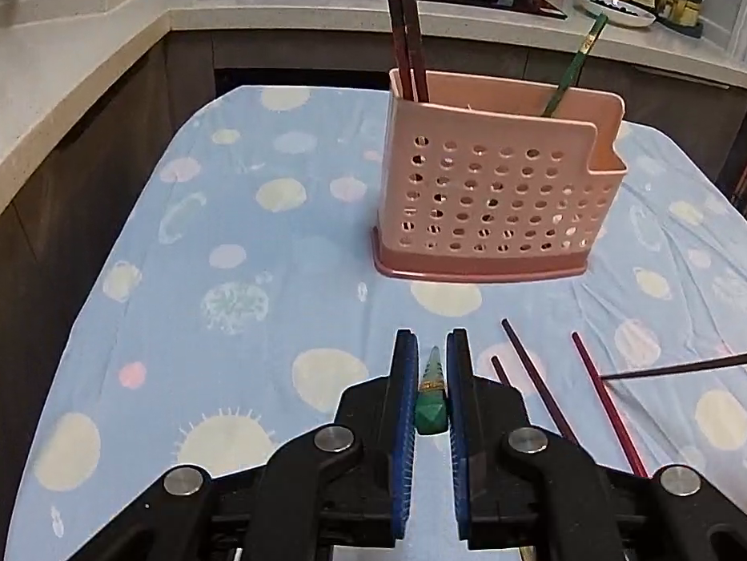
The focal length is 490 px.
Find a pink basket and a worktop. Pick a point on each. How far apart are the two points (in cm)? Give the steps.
Pink basket: pixel (494, 191), depth ≈ 34.4 cm
Worktop: pixel (238, 304), depth ≈ 33.1 cm
Difference in the image plane ≈ 20.0 cm
Depth difference = 34.4 − 33.1 = 1.3 cm
Distance = √(difference in the image plane² + depth difference²) = √(20.0² + 1.3²) = 20.0 cm
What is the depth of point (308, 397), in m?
0.283
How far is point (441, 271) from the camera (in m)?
0.386
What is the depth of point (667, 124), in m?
1.042
